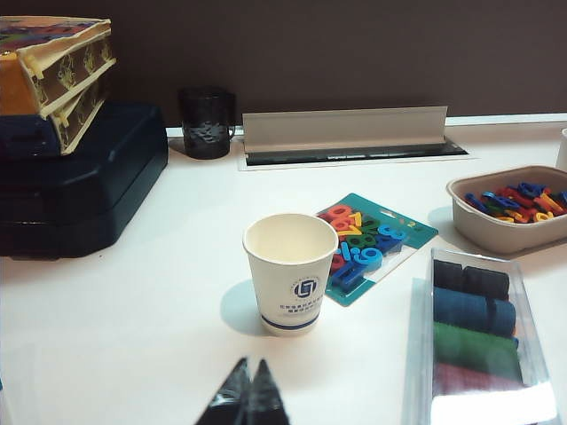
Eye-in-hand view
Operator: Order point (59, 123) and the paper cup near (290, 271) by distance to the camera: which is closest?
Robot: That would be the paper cup near (290, 271).
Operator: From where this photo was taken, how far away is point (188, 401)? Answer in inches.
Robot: 11.3 inches or so.
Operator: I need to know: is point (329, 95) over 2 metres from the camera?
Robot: Nope
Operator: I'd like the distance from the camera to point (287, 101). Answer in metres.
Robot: Roughly 0.712 metres.
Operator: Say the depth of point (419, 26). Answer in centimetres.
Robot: About 67.1 centimetres.
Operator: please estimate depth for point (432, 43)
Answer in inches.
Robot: Around 27.2 inches.
